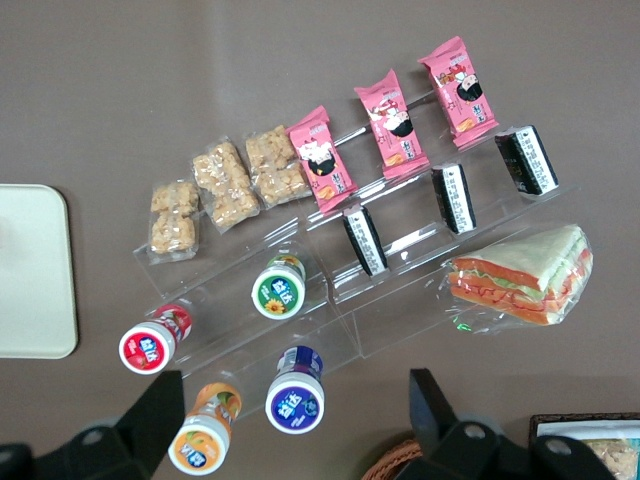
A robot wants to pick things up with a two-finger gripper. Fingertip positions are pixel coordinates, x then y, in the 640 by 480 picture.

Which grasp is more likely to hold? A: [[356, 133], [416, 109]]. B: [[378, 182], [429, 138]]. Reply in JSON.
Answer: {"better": "A", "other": "blocked"}

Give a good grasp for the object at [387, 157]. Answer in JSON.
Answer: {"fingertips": [[364, 141], [413, 119]]}

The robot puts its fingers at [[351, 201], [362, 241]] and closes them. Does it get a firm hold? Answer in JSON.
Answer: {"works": false, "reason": "finger_hits_object"}

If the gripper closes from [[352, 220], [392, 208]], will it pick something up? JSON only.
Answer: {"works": false, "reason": "finger_hits_object"}

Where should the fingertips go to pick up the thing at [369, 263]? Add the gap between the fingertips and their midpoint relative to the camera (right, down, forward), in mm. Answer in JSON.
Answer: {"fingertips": [[346, 253], [386, 236]], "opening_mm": 51, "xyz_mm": [49, 5, 453]}

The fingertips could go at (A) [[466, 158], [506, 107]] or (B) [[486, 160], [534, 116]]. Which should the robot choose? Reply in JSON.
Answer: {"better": "B", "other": "misses"}

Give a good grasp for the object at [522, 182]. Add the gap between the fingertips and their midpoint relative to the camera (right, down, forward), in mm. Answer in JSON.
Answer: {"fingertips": [[497, 189], [545, 131]], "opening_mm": 82, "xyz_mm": [223, -91, 435]}

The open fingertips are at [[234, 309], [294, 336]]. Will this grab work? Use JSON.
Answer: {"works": false, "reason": "misses"}

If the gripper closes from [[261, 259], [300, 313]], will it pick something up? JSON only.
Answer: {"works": true}

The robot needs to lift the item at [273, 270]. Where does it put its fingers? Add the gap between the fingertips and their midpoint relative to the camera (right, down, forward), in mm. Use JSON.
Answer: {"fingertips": [[251, 273], [312, 300]], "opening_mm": 75, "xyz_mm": [-48, 52, 436]}

